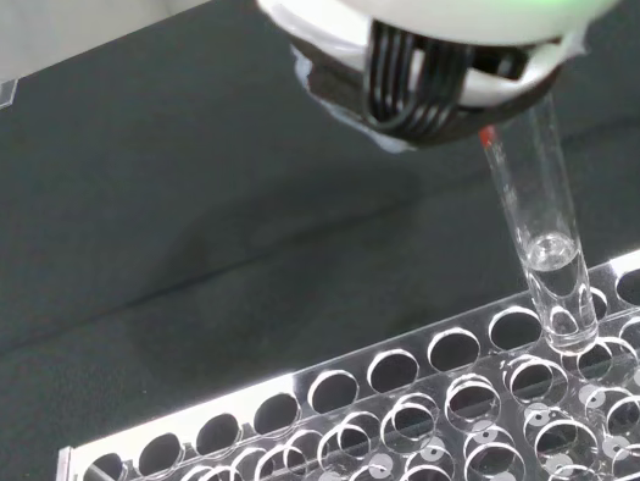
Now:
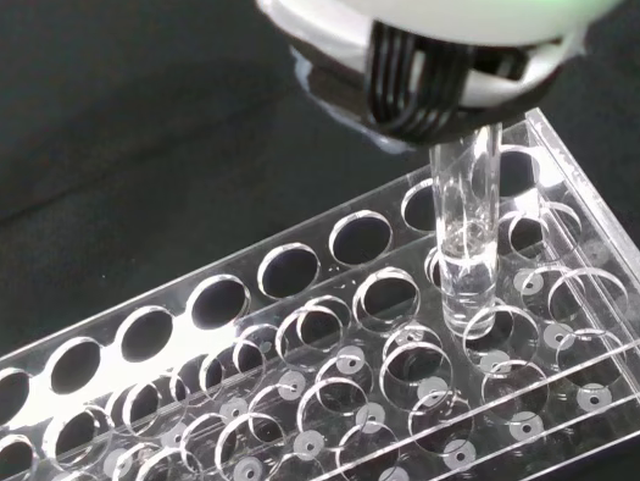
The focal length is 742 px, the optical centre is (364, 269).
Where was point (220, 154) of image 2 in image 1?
[367, 242]
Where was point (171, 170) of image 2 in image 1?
[325, 253]
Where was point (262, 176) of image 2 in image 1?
[404, 264]
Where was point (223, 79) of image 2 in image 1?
[372, 179]
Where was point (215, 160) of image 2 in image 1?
[363, 247]
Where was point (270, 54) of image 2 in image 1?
[413, 160]
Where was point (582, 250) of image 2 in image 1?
out of view
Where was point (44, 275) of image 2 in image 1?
[214, 333]
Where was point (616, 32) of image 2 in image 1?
out of view
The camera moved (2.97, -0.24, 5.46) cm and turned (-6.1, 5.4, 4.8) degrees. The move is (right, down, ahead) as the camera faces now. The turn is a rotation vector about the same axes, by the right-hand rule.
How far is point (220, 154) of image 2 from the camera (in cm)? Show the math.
In image 1: (367, 242)
Lens distortion: small
Corrected for the turn = (367, 242) rotated by (6.1, -5.4, -4.8) degrees = (291, 165)
Parallax in x = 291 - 220 = 71 px
Pixels from centre = 291 - 364 = -73 px
Depth = (focal length × move right - pixels from centre × move ahead) / parallax = (742 × 2.97 - (-73) × 5.46) / 71 = (2203.74 - (-398.58)) / 71 = 2602.32 / 71 = 36.7 cm
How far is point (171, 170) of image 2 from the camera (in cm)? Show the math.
In image 1: (325, 253)
Lens distortion: small
Corrected for the turn = (325, 253) rotated by (6.1, -5.4, -4.8) degrees = (249, 179)
Parallax in x = 249 - 171 = 78 px
Pixels from centre = 249 - 364 = -115 px
Depth = (focal length × move right - pixels from centre × move ahead) / parallax = (742 × 2.97 - (-115) × 5.46) / 78 = (2203.74 - (-627.9)) / 78 = 2831.64 / 78 = 36.3 cm
